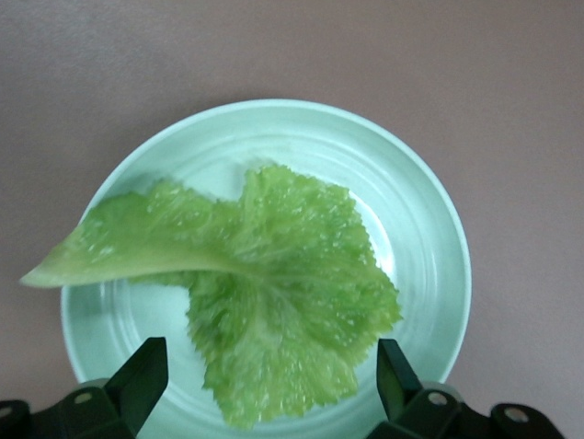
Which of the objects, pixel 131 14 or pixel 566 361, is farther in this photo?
pixel 566 361

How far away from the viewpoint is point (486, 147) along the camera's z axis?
0.202 meters

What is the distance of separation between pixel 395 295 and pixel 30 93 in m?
0.202

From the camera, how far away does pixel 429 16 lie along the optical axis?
0.186m

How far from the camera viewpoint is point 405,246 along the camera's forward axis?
19.1 cm

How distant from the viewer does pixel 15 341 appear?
0.184 metres

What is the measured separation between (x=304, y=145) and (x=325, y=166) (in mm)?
15

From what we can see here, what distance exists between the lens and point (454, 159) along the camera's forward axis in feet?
0.657

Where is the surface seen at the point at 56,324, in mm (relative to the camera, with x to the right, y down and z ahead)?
(-124, 55, 186)

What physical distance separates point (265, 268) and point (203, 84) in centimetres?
9.6

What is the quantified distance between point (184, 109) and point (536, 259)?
0.224 metres

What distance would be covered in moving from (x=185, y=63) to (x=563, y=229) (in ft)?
0.781

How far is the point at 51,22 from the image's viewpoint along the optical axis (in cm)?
16.4

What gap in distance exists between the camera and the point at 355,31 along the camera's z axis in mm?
182

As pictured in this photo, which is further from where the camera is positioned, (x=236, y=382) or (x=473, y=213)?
(x=473, y=213)

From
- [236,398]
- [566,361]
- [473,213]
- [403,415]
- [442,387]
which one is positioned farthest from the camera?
[566,361]

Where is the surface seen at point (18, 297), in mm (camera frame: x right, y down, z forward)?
(-140, 40, 181)

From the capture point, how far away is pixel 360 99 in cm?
18.8

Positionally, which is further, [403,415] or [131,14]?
[131,14]

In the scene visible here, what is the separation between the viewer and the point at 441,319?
193 millimetres

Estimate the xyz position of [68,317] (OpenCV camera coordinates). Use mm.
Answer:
(-101, 44, 160)

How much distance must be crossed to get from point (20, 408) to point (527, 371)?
0.270m

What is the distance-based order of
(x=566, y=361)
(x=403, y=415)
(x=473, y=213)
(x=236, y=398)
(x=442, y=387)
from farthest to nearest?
(x=566, y=361)
(x=473, y=213)
(x=236, y=398)
(x=442, y=387)
(x=403, y=415)
